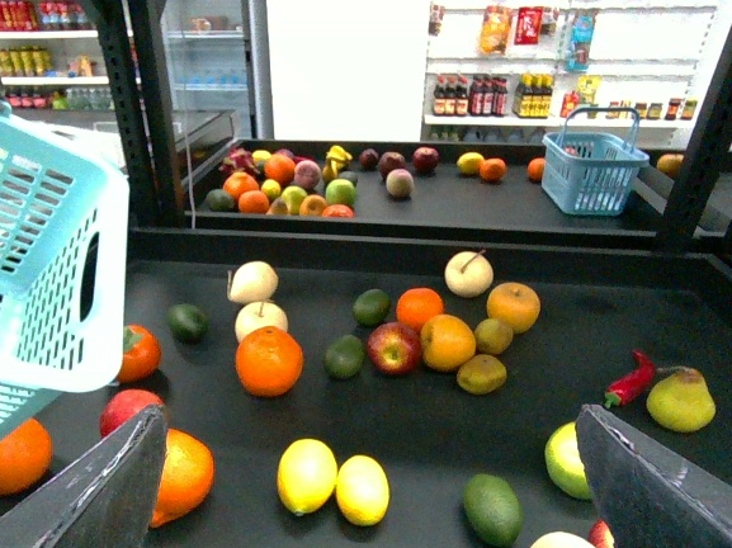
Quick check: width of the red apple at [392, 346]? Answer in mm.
approx. 78 millimetres
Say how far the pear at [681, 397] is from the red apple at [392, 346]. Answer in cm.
approx. 37.0 centimetres
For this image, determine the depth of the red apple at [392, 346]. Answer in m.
approx. 0.740 metres
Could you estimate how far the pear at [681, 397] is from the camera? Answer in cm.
approx. 62.4 centimetres
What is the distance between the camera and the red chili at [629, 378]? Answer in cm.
approx. 70.5 centimetres
